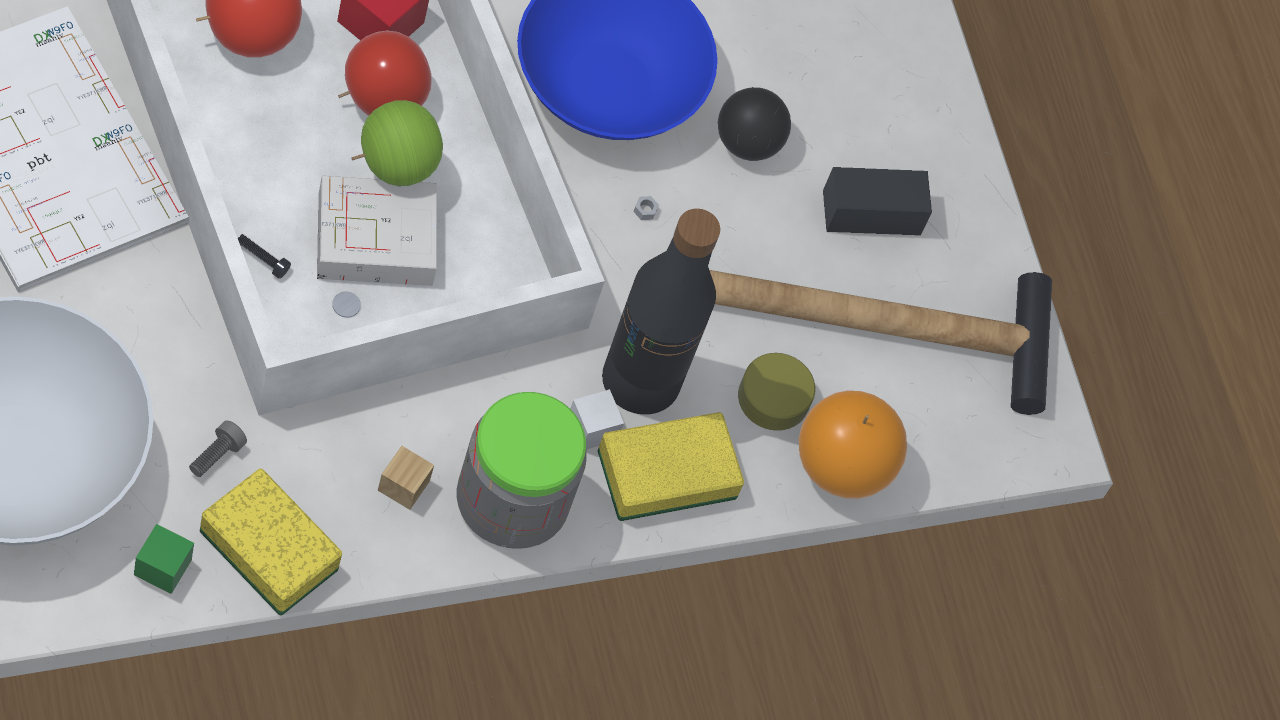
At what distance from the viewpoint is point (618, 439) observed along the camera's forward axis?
102.05 inches

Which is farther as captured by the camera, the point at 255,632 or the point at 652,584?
the point at 652,584

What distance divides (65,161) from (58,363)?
177 millimetres

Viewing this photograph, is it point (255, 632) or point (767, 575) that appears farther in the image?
point (767, 575)

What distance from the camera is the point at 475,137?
8.922ft

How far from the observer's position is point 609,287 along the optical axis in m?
2.683

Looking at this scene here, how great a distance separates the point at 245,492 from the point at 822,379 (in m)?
0.454

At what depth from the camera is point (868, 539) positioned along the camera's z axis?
11.988 ft

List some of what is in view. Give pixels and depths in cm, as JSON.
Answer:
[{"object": "cube", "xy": [597, 416], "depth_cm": 259.8}, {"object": "bolt", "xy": [218, 448], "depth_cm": 254.7}]

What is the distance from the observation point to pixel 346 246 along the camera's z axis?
262.4 cm

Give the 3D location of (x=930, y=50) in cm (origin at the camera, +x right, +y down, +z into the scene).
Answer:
(23.2, -24.7, 283.3)

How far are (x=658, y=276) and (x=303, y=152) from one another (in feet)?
1.124

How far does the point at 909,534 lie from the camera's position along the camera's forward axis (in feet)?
12.024

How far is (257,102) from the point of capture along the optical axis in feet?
8.860

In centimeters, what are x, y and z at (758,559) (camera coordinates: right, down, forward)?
(12.1, 20.4, 362.2)

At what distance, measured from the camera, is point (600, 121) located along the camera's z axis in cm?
274.3

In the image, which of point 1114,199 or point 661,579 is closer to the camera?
point 661,579

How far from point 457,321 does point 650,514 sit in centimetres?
20.1
